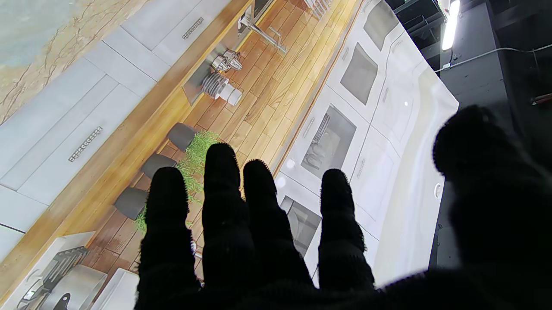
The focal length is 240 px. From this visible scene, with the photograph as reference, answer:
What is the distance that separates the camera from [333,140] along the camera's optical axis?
0.703m

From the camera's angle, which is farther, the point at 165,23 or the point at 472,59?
the point at 472,59

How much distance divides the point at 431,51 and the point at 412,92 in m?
3.534

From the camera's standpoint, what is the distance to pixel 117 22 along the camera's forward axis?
1.469 feet

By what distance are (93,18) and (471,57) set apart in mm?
3825

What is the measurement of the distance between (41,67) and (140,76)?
0.168 meters

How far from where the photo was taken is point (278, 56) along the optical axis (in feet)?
2.176

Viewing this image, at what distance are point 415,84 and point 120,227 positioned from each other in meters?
1.142

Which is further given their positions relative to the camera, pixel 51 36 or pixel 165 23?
pixel 165 23

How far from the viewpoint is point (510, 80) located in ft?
7.872

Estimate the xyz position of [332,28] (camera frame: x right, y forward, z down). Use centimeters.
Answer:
(19.1, 78.4, -42.2)

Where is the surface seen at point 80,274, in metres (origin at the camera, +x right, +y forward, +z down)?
(-0.347, 0.413, 0.215)

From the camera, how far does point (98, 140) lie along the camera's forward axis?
449mm

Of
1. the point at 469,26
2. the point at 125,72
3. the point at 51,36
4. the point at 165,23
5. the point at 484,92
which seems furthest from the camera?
the point at 469,26

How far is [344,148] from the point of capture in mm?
717

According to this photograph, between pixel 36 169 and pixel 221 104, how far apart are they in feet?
1.175

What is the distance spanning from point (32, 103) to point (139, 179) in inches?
8.29

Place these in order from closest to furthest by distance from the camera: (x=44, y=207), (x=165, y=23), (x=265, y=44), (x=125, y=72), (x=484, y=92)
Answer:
(x=44, y=207) < (x=125, y=72) < (x=165, y=23) < (x=265, y=44) < (x=484, y=92)

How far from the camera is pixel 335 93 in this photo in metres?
0.738

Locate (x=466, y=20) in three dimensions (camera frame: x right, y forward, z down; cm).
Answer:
(271.2, 328.9, -190.5)

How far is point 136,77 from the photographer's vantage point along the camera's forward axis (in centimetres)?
49.2

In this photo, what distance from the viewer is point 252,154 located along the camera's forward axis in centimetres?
58.1

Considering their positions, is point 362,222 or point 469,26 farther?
point 469,26
